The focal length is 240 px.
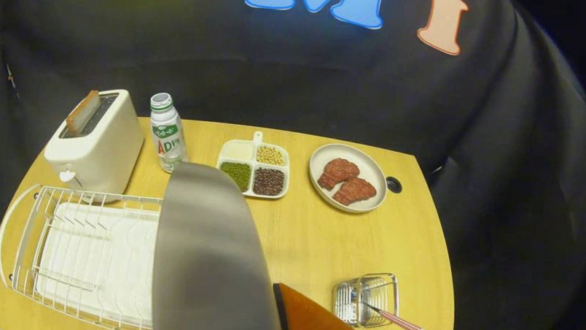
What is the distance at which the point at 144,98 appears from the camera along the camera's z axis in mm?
578

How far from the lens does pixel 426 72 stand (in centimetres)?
60.5

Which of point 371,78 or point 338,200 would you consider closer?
point 338,200

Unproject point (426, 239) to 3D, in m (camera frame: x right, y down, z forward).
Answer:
(0.341, 0.195, 0.505)

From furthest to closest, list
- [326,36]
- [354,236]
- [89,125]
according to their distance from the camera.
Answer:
[326,36] > [354,236] > [89,125]

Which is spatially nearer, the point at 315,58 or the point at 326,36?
the point at 326,36

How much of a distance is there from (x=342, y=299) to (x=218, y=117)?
0.64m

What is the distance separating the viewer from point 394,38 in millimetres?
528

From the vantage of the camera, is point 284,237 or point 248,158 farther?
point 248,158

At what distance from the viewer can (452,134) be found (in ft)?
2.55

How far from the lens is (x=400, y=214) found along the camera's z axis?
0.55 m

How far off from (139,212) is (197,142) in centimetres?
25.3

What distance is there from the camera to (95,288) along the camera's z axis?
0.803ft

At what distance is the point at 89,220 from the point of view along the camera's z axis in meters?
0.32

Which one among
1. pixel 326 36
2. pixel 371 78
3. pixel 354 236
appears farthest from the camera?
pixel 371 78

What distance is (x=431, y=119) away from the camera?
0.74 m

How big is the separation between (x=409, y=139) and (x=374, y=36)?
449mm

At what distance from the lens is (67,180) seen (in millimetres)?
262

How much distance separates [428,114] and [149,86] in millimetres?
883

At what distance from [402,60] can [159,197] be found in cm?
74.8

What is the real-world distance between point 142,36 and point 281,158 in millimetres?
511

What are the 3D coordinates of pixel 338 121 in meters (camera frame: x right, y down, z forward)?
(0.148, -0.161, 0.751)

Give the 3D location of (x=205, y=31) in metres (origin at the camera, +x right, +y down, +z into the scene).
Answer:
(-0.191, -0.384, 0.468)
